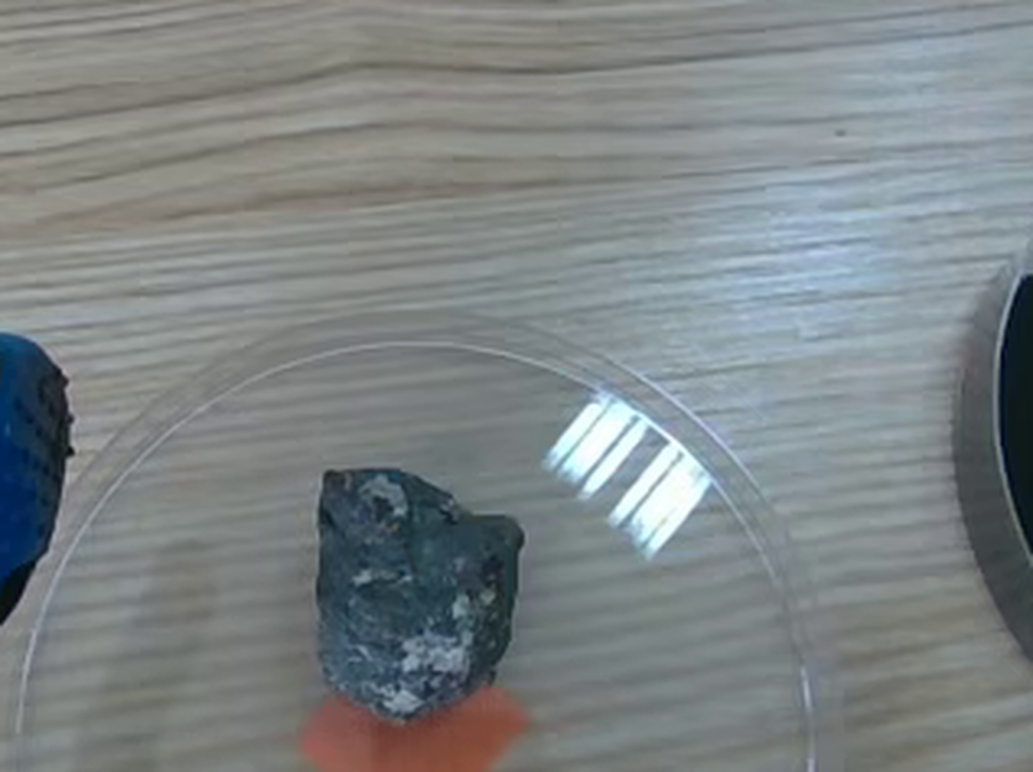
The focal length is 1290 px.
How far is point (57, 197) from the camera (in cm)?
17.3
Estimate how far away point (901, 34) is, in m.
0.186
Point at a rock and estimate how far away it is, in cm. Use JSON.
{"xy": [421, 571], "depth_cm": 13.6}
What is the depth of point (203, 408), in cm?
16.5
